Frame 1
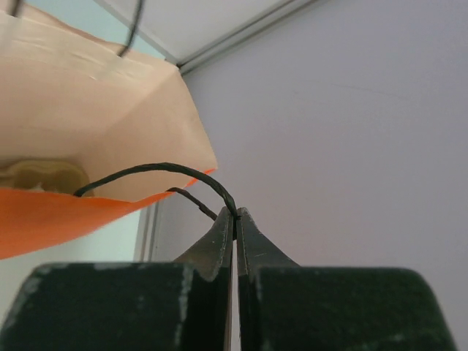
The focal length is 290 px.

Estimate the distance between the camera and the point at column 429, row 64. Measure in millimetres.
382
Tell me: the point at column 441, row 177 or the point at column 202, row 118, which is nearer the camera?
point at column 441, row 177
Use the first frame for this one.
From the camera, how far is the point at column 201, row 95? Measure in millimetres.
653
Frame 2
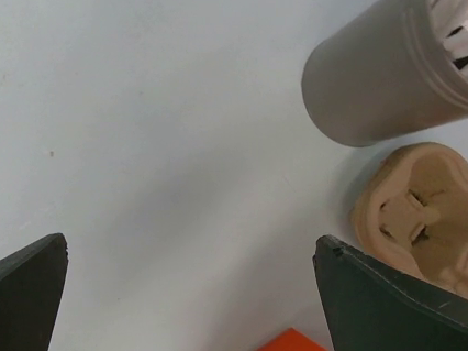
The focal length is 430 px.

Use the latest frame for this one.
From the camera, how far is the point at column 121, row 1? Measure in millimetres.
352
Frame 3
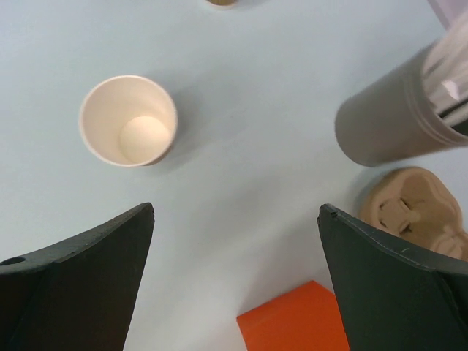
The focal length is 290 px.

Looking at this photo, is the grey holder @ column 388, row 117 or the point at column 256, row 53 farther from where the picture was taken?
point at column 256, row 53
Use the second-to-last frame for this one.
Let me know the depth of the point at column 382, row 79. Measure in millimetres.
299
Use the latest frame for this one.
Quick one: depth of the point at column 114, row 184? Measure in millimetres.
343
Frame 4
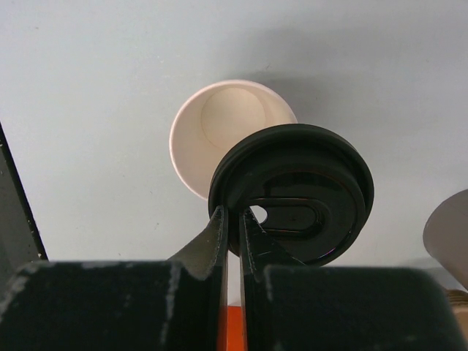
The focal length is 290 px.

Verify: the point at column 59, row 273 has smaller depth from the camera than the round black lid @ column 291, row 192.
Yes
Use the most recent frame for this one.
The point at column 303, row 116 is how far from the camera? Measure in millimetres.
275
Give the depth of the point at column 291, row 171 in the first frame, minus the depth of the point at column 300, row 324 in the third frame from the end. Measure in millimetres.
84
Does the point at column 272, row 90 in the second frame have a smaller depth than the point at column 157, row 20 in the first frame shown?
Yes
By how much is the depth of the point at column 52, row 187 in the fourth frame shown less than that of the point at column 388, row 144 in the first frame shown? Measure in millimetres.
83
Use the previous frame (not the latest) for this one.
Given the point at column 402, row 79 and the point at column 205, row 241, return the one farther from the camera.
point at column 205, row 241
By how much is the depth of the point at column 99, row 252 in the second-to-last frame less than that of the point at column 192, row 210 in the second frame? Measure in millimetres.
261
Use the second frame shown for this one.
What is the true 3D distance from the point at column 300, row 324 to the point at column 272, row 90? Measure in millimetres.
204
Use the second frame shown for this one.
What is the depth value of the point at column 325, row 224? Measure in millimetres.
387
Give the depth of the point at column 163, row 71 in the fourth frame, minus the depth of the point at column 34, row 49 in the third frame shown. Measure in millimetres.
-90
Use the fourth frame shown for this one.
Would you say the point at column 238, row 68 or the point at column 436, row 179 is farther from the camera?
point at column 436, row 179
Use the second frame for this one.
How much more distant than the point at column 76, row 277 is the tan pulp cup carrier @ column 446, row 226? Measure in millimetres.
57
